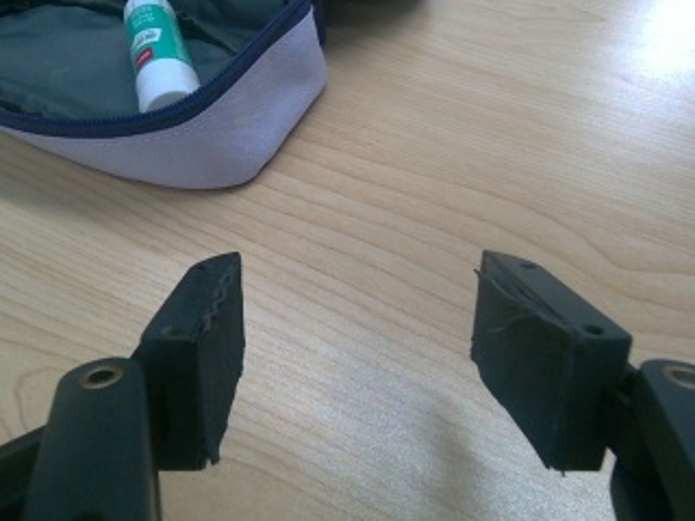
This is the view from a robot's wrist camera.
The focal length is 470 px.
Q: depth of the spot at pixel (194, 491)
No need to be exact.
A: About 5 inches.
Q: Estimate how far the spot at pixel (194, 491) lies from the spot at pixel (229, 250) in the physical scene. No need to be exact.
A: About 3 inches.
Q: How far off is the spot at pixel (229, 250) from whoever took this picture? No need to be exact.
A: About 7 inches.
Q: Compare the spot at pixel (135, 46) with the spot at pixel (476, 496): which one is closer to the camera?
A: The spot at pixel (476, 496).
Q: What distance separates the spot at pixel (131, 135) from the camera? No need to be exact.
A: About 6 inches.
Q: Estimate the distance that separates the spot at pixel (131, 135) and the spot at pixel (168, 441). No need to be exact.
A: About 5 inches.
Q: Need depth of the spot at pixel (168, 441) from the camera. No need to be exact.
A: About 3 inches.
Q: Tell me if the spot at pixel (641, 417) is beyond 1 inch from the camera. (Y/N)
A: Y.
